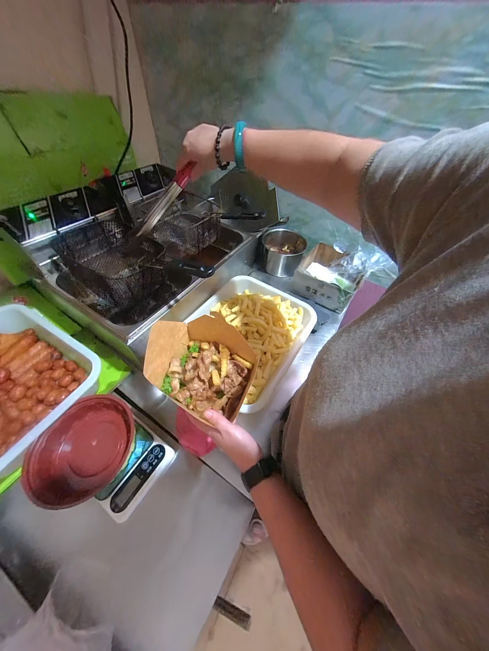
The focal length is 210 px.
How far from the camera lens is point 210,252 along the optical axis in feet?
2.657

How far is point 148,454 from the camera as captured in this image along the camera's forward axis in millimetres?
428

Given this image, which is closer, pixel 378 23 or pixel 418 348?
pixel 418 348

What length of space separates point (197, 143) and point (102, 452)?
62.2 centimetres

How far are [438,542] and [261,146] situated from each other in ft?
1.599

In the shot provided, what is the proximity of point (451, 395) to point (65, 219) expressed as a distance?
79.7cm

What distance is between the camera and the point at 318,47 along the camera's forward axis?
19.58 inches

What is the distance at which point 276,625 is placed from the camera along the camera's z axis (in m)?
0.838

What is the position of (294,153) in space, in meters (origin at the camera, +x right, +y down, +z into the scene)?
(0.078, -0.270, 0.323)

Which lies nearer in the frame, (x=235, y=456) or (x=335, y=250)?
(x=235, y=456)

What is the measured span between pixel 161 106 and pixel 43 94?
1.160 ft

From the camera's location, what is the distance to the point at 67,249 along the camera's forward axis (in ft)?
1.766

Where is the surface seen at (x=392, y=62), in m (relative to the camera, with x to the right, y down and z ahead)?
(0.323, -0.574, 0.451)

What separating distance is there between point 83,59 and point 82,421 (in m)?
1.115

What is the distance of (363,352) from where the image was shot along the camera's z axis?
0.720 ft

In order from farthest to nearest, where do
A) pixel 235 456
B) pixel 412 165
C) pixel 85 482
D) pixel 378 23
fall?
pixel 378 23, pixel 85 482, pixel 235 456, pixel 412 165

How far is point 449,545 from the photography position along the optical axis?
11.6 cm

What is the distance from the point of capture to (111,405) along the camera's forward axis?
442 millimetres

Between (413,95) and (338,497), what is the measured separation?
2.566 ft

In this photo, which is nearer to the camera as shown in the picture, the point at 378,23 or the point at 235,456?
the point at 235,456

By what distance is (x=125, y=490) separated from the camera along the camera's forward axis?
39.1 centimetres

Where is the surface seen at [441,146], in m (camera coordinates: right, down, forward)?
(0.190, -0.173, 0.200)

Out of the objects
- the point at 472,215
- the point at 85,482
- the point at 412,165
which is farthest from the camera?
the point at 85,482
